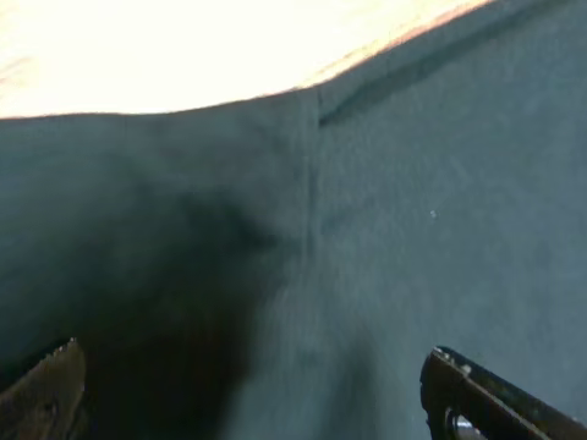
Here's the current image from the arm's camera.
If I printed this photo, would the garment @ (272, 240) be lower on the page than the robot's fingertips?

No.

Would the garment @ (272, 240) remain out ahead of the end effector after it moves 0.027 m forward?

Yes.

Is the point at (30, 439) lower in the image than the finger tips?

Yes.

